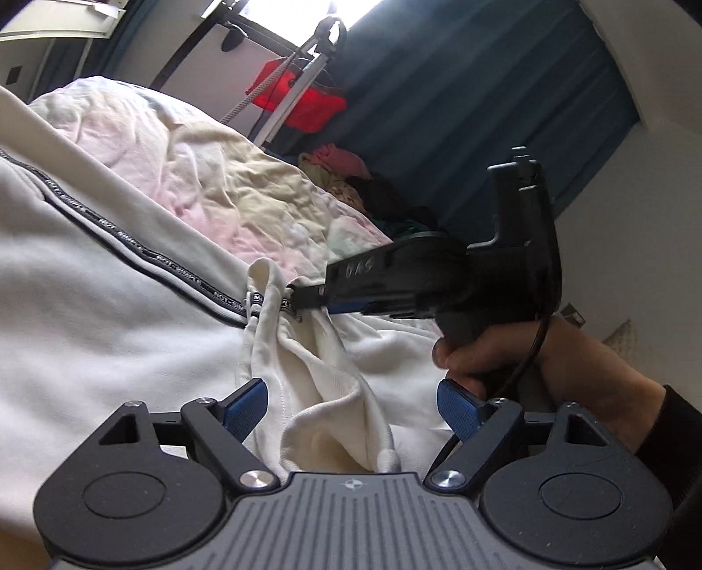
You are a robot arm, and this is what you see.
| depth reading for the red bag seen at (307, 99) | 104.6 cm. |
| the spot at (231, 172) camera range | 46.3 cm. |
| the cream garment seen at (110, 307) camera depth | 15.9 cm. |
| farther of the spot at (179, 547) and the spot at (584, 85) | The spot at (584, 85). |
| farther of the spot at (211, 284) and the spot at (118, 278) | The spot at (211, 284). |
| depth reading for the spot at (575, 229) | 163.3 cm. |
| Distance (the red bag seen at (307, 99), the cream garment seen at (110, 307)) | 118.1 cm. |
